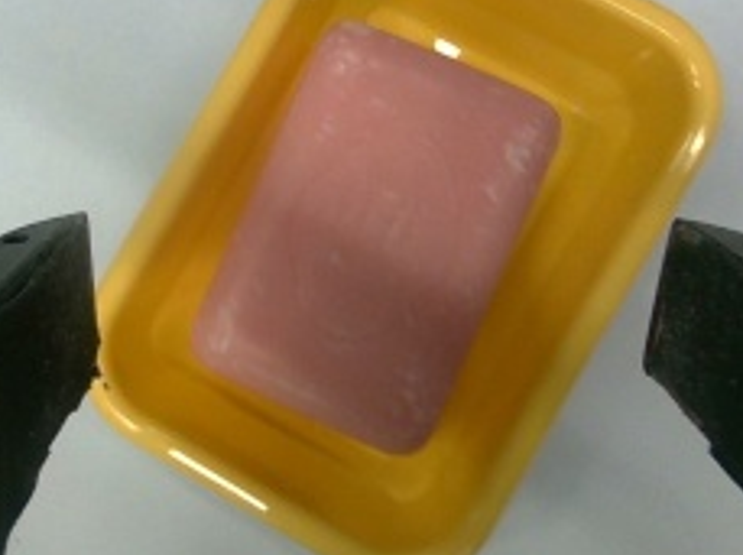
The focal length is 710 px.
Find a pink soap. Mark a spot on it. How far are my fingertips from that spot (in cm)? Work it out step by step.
Where the fingertips would meet: at (356, 264), depth ~ 11.2 cm
Pink soap: at (410, 160), depth ~ 13.8 cm
Ahead = object depth - fingertip depth = 13.8 - 11.2 = 2.6 cm
Right of the fingertips ~ 1.3 cm
Down from the fingertips ~ -1.9 cm
Total distance = sqrt(ahead**2 + right**2 + down**2) = sqrt(2.6**2 + 1.3**2 + (-1.9)**2) = 3.5 cm
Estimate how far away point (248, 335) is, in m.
0.14
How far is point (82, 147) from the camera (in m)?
0.18
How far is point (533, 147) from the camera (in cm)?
13.7
